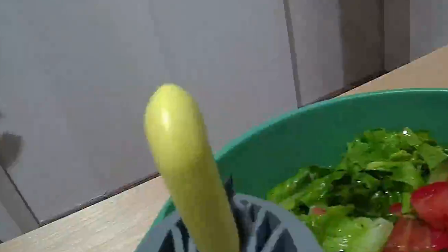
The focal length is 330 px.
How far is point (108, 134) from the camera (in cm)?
142.6
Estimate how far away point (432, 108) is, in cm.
19.3
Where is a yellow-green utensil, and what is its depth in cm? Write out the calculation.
Location: (191, 179)
Endpoints: (169, 193), (220, 177)
Apparent span = √((220 − 169)² + (193 − 177)²) = 53 px
True span ≈ 1.2 cm
Depth = focal length × true span ÷ apparent span = 330 × 1.2 ÷ 53 = 7.5 cm
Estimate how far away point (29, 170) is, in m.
1.33
